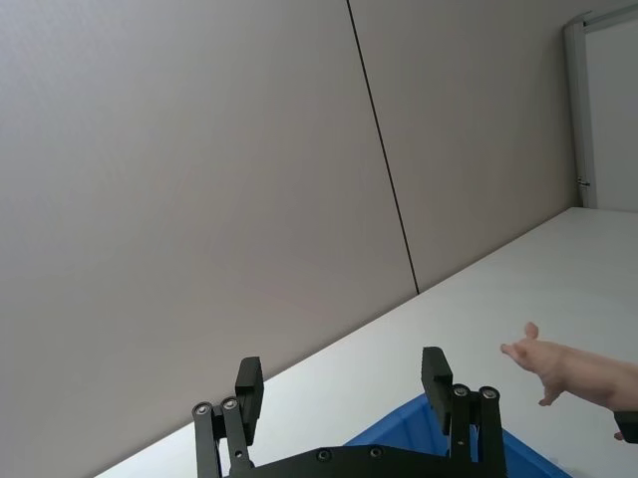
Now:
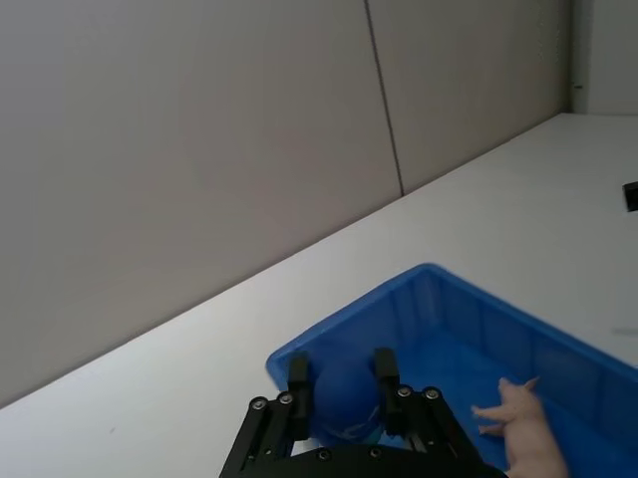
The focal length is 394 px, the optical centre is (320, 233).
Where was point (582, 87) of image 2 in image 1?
[589, 184]
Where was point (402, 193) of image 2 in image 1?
[417, 291]
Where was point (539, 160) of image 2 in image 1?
[552, 260]
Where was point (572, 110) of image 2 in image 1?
[582, 204]
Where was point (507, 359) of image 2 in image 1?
out of view
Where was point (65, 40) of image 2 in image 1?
[109, 172]
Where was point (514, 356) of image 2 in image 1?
out of view
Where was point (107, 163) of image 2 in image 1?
[135, 276]
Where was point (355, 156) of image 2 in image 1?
[369, 259]
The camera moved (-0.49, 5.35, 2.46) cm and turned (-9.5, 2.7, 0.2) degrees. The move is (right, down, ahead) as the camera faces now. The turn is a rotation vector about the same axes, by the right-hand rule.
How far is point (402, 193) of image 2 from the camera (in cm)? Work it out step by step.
In image 1: (417, 291)
Lens distortion: small
Without the rotation = (417, 291) rotated by (9.5, -2.7, -0.2) degrees = (397, 225)
Shift in y = 225 − 193 = 32 px
Pixels from centre = 225 − 233 = -8 px
Depth = (focal length × move down − pixels from centre × move ahead) / shift = (394 × 5.35 − (-8) × 2.46) / 32 = (2107.9 − (-19.68)) / 32 = 2127.58 / 32 = 66.5 cm
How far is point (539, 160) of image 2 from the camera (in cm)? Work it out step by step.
In image 1: (552, 260)
Lens distortion: small
Without the rotation = (552, 260) rotated by (9.5, -2.7, -0.2) degrees = (528, 194)
Shift in y = 194 − 160 = 34 px
Pixels from centre = 194 − 233 = -39 px
Depth = (focal length × move down − pixels from centre × move ahead) / shift = (394 × 5.35 − (-39) × 2.46) / 34 = (2107.9 − (-95.94)) / 34 = 2203.84 / 34 = 64.8 cm
